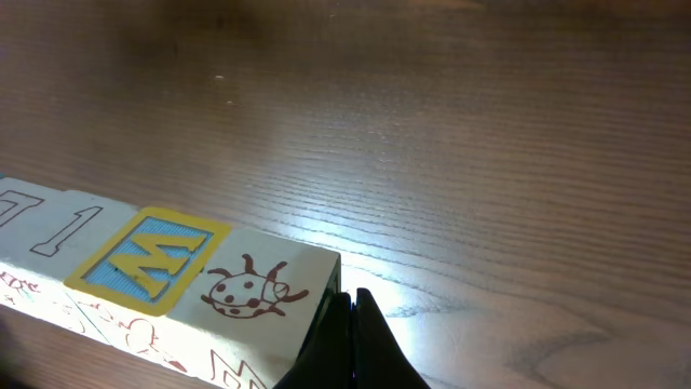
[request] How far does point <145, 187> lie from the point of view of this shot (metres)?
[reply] ~0.265 meters
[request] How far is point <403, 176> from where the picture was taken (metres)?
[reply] ~0.222 meters
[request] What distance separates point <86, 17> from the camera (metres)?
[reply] ~0.246 meters
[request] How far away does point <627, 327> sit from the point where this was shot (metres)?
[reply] ~0.212 meters
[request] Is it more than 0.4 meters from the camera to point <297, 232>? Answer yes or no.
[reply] No
